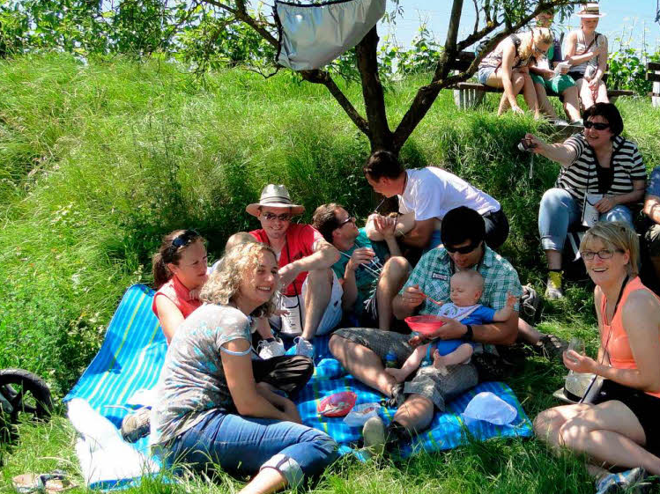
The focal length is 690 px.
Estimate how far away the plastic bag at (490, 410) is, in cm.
345.7
